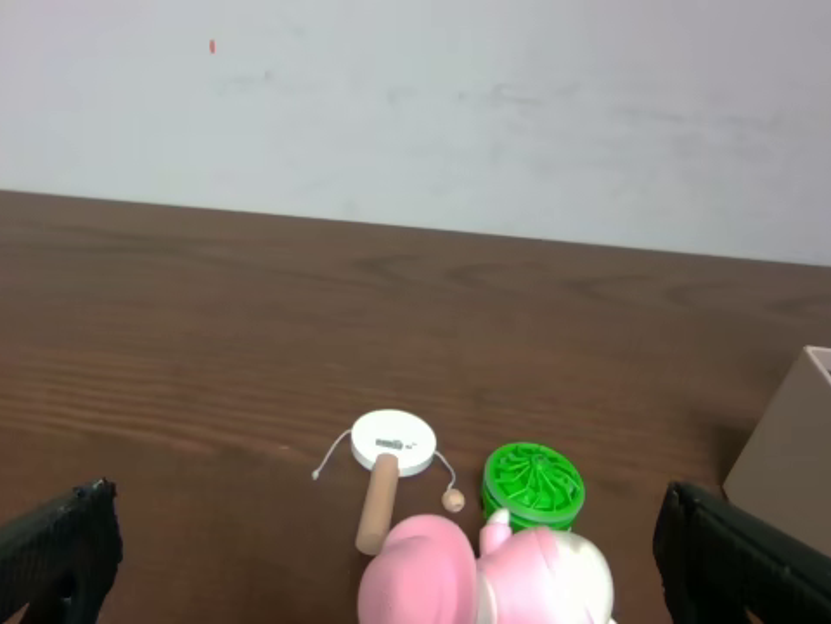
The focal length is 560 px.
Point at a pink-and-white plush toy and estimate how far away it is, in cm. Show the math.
Pixel: (539, 581)
Edge pixels: (369, 566), (606, 566)
Apparent span = 606 − 369 = 237 px
Physical span ≈ 9.9 cm
Depth = focal length × physical span / apparent span = 560 × 9.9 / 237 = 23.4 cm
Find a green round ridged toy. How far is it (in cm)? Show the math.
Pixel: (532, 479)
Edge pixels: (483, 486), (582, 486)
Apparent span = 582 − 483 = 99 px
Physical span ≈ 5.2 cm
Depth = focal length × physical span / apparent span = 560 × 5.2 / 99 = 29.4 cm
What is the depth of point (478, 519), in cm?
29.6
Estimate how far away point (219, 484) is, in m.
0.304
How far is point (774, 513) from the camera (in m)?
0.255
